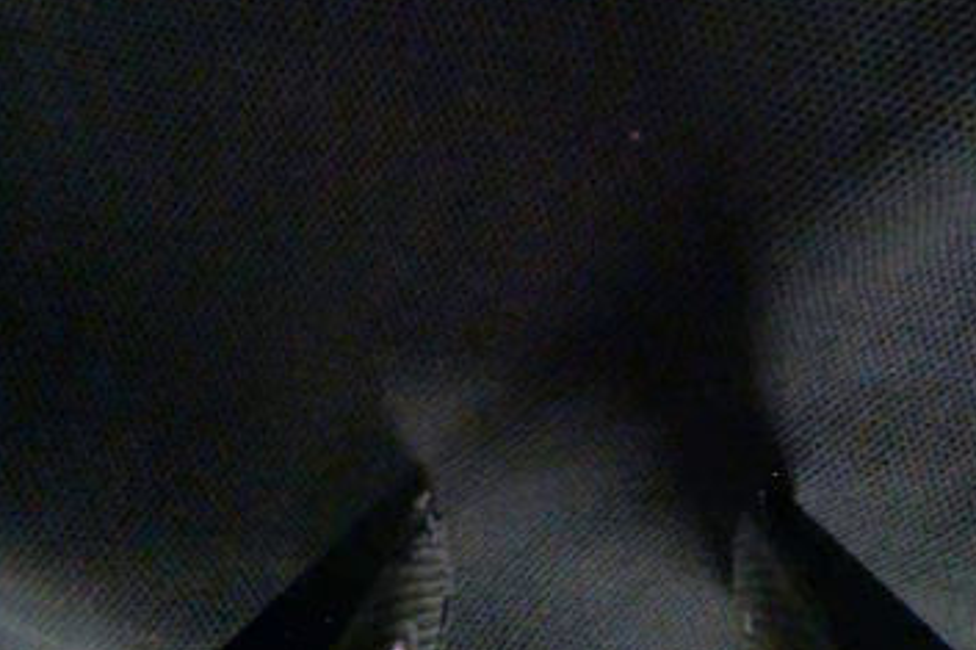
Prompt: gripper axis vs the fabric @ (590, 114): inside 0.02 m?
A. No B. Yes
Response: A

